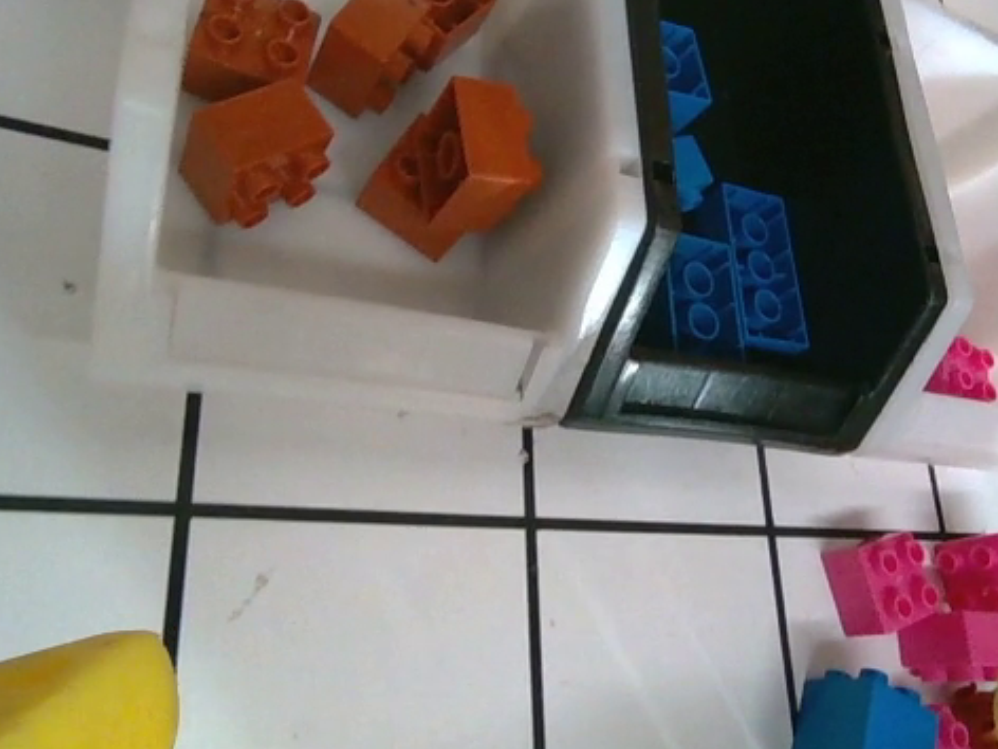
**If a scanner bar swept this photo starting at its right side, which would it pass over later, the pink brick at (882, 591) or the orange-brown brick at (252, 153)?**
the orange-brown brick

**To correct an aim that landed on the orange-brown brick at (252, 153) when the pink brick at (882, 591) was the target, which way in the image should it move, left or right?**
right

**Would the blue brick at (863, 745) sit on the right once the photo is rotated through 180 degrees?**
no

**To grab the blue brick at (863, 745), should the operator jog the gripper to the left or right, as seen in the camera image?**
right

